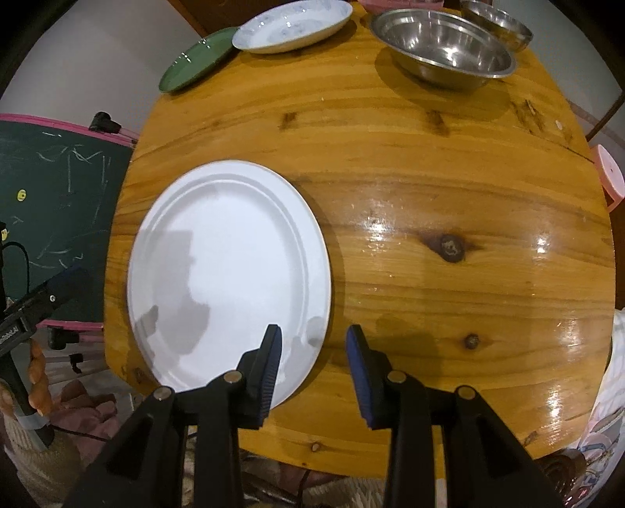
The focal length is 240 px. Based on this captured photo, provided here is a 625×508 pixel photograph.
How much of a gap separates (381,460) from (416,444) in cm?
15.3

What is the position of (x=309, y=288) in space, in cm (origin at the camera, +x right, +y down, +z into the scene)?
(-0.2, 1.2, 15.6)

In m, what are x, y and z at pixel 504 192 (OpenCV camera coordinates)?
(0.157, -0.063, 0.141)

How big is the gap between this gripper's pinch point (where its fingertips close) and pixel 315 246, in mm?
59

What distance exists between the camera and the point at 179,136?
0.799ft

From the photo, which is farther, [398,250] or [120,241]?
[120,241]

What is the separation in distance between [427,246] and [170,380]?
0.256 metres

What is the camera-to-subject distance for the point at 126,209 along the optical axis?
0.853ft

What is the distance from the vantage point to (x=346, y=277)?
170 millimetres

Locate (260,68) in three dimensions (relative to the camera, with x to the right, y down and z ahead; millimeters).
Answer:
(-69, -261, 223)

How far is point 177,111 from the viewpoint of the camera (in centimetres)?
25.7

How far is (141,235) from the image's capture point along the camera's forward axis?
211 millimetres

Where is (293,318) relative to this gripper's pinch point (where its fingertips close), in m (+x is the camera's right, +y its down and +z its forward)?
(-0.015, -0.002, 0.037)

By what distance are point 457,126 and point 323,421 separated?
274 millimetres

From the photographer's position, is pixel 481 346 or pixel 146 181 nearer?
pixel 481 346

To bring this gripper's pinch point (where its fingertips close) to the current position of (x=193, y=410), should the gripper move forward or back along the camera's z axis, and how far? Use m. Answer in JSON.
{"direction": "back", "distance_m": 0.073}

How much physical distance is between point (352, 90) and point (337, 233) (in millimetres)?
152

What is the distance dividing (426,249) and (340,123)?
13.2 cm

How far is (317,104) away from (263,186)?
0.351 ft

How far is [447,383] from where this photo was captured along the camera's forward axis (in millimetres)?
141

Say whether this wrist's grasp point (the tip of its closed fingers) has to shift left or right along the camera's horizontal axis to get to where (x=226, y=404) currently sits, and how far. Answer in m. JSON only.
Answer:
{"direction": "left", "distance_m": 0.027}

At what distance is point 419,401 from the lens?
0.061 meters

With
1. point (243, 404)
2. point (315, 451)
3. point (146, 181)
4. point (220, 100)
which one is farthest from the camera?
point (146, 181)

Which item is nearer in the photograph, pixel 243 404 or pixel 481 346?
pixel 243 404

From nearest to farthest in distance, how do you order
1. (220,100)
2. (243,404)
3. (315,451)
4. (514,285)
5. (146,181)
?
(243,404) → (514,285) → (315,451) → (220,100) → (146,181)

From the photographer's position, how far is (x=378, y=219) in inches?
6.60

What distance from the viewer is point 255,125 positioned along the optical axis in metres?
0.208
